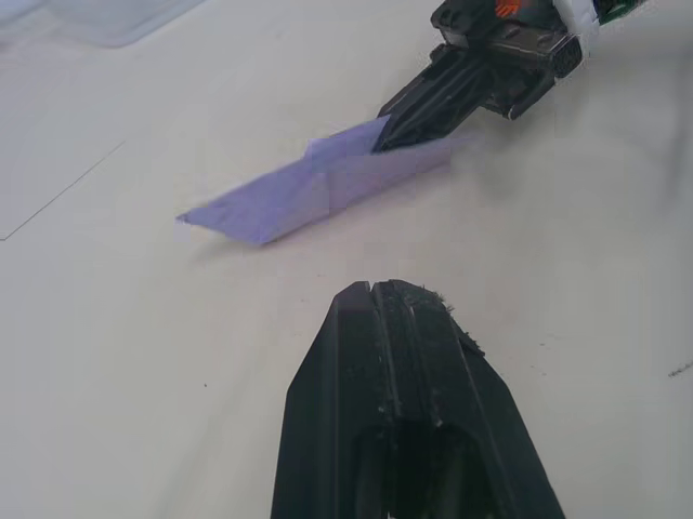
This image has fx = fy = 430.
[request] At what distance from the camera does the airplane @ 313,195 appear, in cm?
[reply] 21.0 cm
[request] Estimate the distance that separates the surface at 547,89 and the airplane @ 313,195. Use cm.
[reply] 11.7 cm
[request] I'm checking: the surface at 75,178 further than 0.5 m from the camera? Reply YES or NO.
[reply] NO
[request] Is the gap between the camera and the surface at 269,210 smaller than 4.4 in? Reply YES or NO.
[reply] NO
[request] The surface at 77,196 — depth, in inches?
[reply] 11.6 in
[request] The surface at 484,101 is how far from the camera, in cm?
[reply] 20.1 cm
